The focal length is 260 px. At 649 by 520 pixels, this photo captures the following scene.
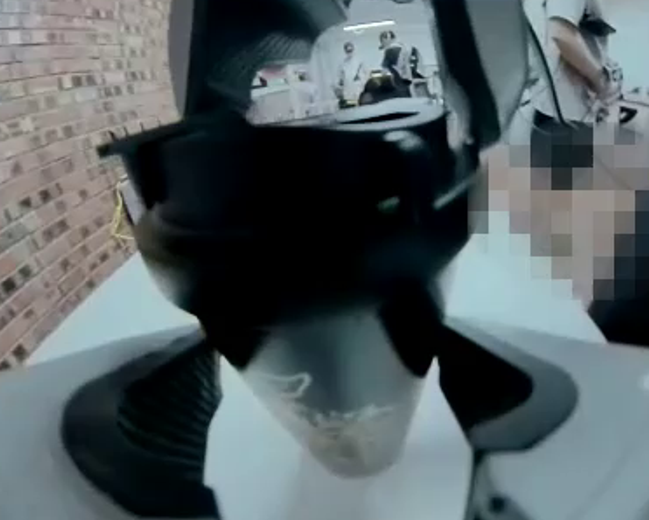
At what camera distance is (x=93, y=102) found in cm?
66.6

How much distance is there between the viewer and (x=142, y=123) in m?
0.93

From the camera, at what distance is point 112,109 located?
29.80 inches

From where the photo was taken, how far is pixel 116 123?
2.592ft

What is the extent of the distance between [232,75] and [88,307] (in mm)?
381

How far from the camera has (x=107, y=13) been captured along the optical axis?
566 mm

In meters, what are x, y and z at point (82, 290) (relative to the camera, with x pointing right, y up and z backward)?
(-0.840, -0.156, -0.748)

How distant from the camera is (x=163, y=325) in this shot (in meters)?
0.27

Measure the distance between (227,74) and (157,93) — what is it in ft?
4.55

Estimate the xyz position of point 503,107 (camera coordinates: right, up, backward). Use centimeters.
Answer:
(4.5, 3.5, -5.0)

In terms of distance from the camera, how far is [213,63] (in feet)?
0.24

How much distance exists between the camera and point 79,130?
0.64 metres

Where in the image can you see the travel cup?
(342,388)
